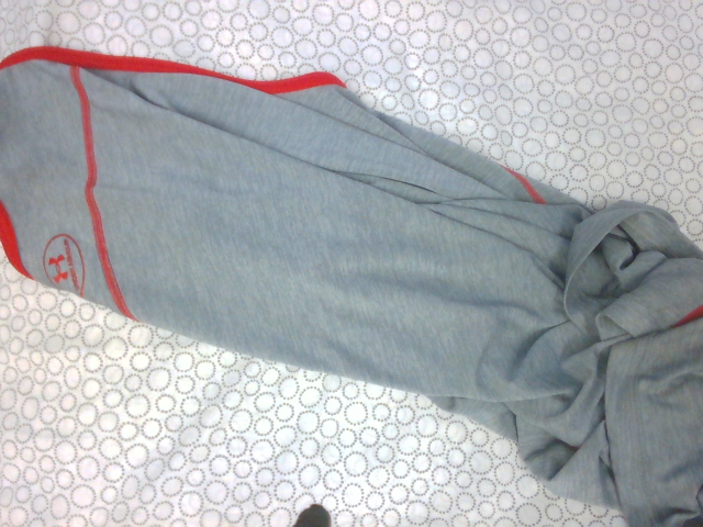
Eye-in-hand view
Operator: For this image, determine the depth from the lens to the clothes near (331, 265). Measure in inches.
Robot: Close to 19.4 inches.
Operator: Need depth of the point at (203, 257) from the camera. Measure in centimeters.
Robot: About 49.3 centimeters.
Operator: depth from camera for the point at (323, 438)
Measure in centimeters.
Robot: Roughly 50.9 centimeters.
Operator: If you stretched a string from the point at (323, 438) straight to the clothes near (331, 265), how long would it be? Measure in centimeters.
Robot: About 13.4 centimeters.
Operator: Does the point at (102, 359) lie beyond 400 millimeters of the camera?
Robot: Yes
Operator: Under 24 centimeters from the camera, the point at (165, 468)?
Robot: No
